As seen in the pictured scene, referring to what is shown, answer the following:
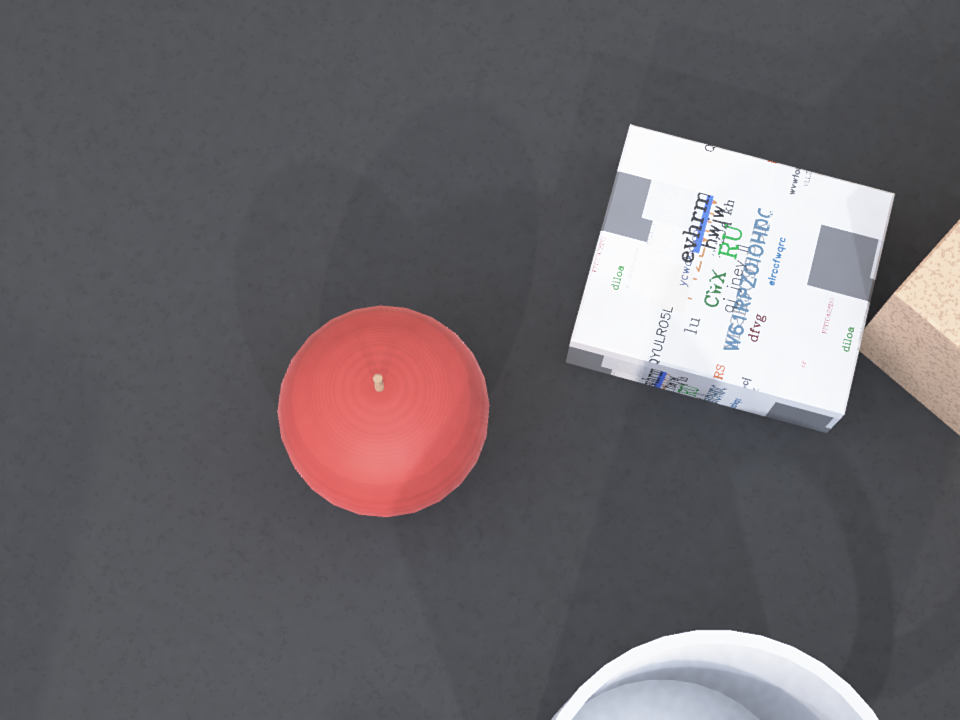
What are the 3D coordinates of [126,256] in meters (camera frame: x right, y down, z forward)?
(-0.111, -0.033, 0.534)

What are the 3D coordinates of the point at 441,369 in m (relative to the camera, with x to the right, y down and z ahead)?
(-0.011, 0.003, 0.472)

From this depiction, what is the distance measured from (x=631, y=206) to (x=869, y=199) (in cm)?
7.2

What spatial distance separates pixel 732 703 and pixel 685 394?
9.4cm

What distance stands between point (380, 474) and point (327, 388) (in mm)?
28

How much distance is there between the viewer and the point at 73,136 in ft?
1.787

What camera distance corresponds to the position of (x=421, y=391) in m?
0.467

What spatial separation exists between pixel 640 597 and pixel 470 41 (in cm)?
18.9

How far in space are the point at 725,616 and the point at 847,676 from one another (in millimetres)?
40

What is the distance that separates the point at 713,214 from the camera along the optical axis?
51.1 centimetres

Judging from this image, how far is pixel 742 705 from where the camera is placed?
1.627 feet

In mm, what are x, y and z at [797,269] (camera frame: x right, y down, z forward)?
(95, -27, 507)

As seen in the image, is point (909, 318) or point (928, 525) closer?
point (909, 318)

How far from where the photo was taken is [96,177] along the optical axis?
0.541 metres

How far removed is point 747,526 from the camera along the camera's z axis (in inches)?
20.22

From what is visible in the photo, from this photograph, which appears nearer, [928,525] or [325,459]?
[325,459]

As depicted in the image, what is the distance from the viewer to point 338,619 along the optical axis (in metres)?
0.505

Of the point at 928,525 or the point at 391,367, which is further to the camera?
the point at 928,525

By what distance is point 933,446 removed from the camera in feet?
1.708

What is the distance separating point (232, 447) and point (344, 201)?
0.086m

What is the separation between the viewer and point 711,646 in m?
0.399
